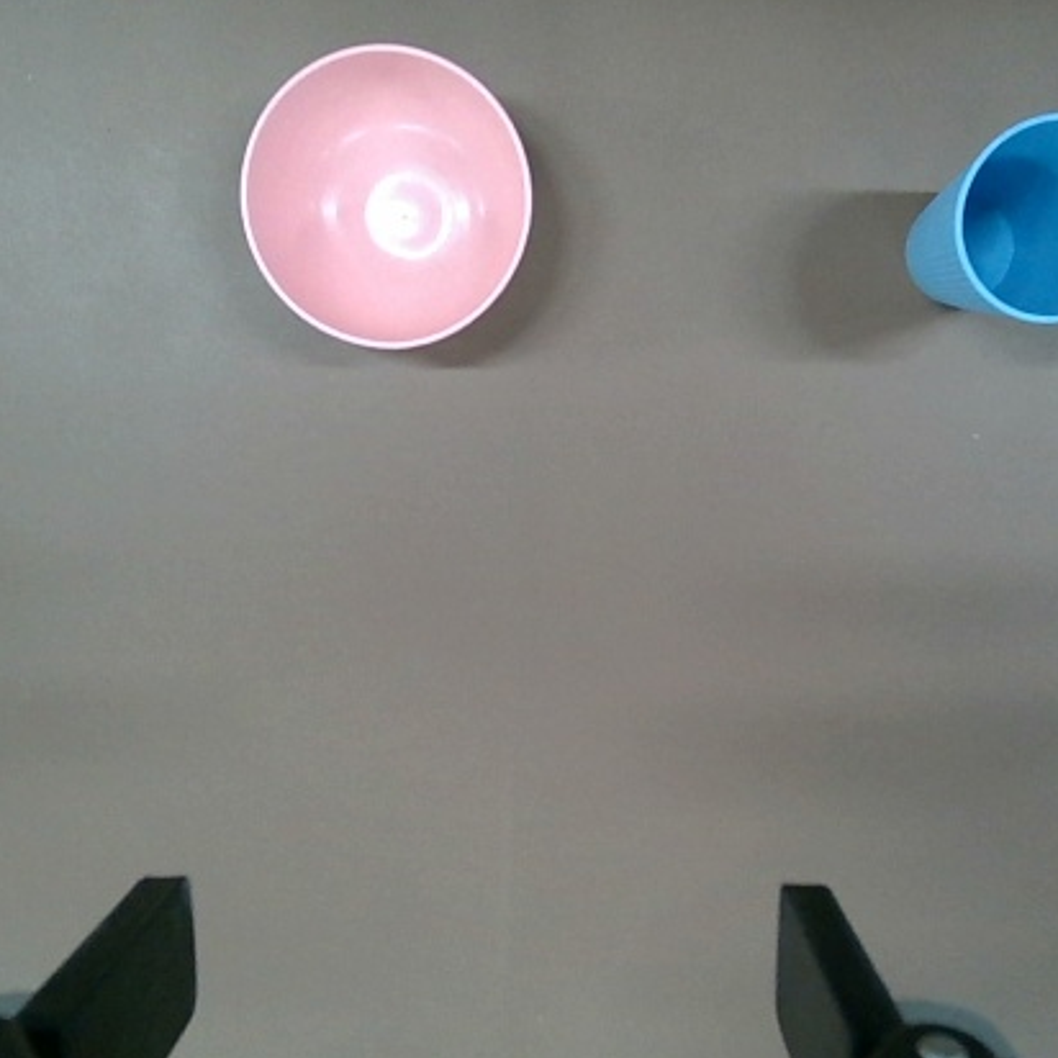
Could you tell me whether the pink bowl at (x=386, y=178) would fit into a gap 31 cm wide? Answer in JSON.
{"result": true}

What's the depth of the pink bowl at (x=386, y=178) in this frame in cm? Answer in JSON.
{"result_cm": 49.3}

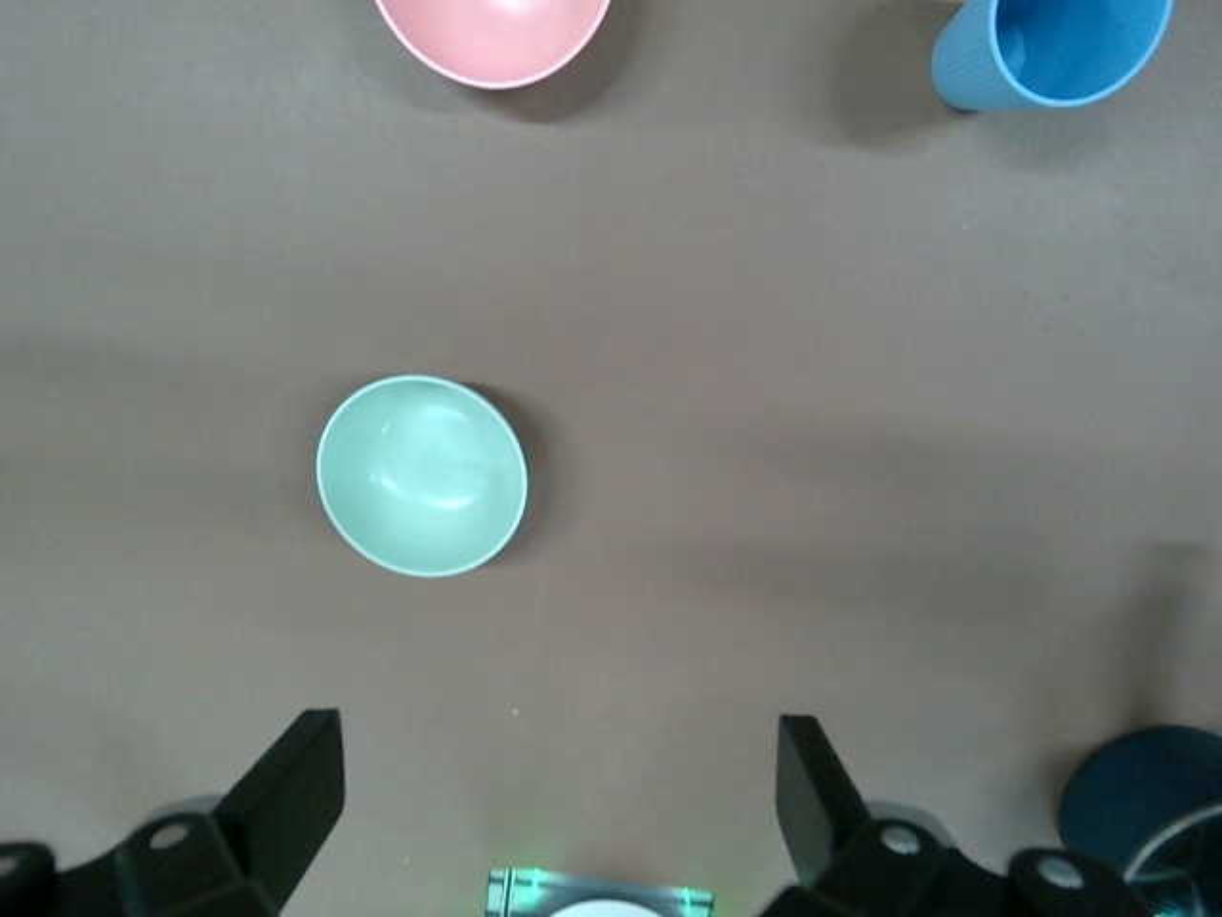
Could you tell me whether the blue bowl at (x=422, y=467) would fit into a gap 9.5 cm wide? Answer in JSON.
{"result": false}

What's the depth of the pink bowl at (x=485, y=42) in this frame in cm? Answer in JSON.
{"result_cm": 42.5}

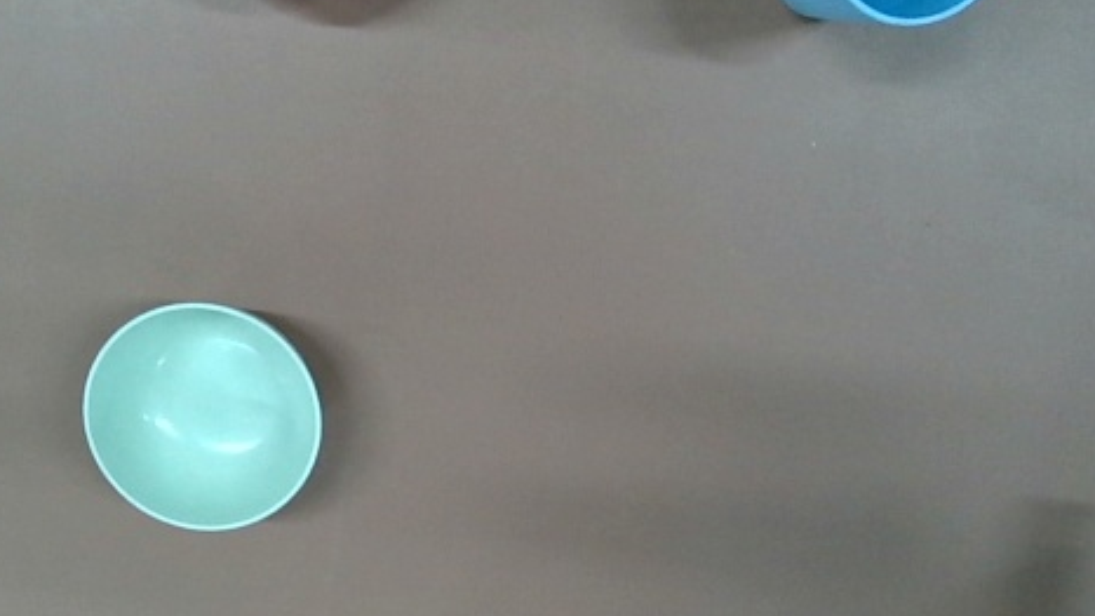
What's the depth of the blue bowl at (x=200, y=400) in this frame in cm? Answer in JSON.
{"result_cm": 55.9}

